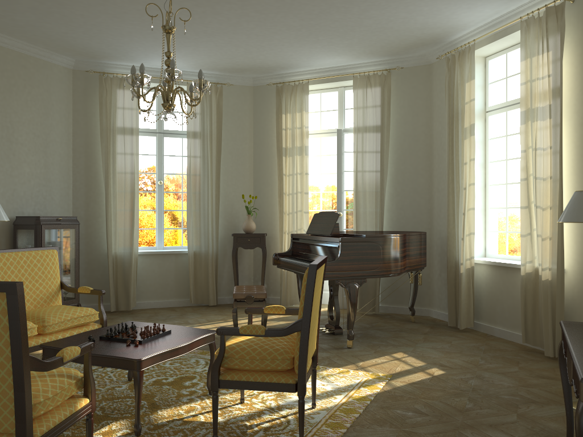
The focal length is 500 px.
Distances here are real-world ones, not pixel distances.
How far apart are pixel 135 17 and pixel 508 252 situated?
5.11m

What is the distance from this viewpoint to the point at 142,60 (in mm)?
7153

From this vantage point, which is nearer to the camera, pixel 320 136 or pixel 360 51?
pixel 360 51

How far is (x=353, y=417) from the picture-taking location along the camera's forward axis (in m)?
3.40

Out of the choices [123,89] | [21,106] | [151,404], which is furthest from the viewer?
[123,89]

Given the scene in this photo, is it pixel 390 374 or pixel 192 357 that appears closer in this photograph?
pixel 390 374

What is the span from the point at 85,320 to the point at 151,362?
144 cm

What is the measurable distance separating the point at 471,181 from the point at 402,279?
1.85 meters

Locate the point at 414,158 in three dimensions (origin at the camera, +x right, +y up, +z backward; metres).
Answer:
(1.72, 0.84, -7.09)

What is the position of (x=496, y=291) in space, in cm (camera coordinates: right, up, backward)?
(236, -84, -581)

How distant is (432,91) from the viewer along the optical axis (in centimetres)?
694

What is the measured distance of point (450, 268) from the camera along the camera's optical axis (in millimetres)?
6248

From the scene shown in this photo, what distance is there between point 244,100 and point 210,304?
128 inches

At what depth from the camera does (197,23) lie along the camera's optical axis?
5799 millimetres

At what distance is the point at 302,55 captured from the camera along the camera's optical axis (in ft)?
22.8

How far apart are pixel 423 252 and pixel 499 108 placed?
6.58ft

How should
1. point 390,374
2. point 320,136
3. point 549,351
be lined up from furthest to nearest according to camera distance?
point 320,136 → point 549,351 → point 390,374

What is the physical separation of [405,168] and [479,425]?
14.3ft

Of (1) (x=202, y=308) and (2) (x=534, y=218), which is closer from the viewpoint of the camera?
(2) (x=534, y=218)

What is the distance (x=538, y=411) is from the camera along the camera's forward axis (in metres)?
3.55

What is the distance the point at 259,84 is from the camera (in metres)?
8.10

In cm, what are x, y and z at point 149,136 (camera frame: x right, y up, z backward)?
(-222, 128, -791)

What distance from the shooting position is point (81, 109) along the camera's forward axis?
728 cm
